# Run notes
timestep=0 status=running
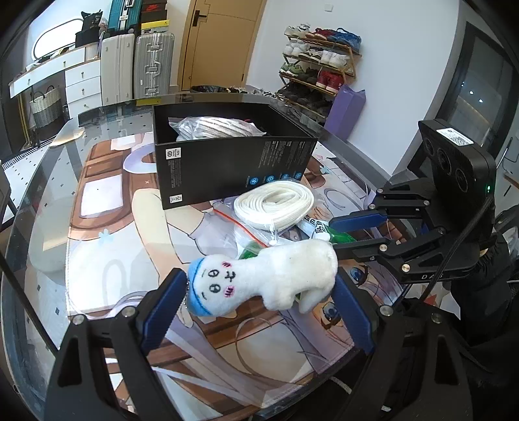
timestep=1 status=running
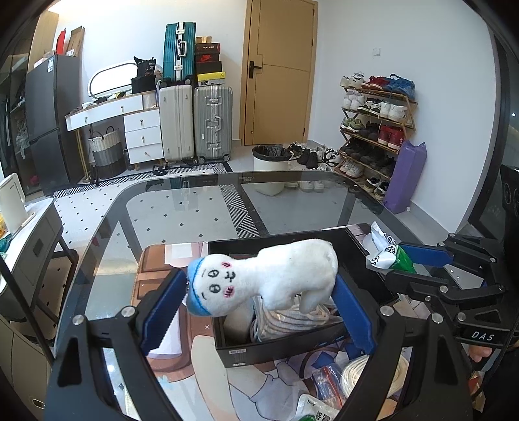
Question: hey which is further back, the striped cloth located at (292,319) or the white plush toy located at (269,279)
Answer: striped cloth

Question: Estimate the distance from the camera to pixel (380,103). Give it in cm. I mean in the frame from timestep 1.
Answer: 109.7

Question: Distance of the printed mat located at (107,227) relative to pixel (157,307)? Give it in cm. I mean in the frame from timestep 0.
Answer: 13.3

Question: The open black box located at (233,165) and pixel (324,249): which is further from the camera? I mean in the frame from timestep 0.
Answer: open black box located at (233,165)

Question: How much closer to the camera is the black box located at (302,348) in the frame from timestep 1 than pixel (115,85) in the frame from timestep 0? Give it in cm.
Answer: 91.8

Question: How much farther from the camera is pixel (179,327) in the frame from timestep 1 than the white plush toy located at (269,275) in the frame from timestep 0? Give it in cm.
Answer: 8.9

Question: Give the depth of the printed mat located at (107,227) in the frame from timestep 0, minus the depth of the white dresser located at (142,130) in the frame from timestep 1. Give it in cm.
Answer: -126.5

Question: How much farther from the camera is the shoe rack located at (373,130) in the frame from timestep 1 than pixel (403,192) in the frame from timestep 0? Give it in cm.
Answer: 115.3

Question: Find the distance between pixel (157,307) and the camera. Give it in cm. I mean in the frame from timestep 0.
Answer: 7.4

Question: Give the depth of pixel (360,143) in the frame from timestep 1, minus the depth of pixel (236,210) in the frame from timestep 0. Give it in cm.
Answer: 138.7

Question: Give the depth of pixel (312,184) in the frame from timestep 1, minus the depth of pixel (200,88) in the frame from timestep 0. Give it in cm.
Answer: -56.3

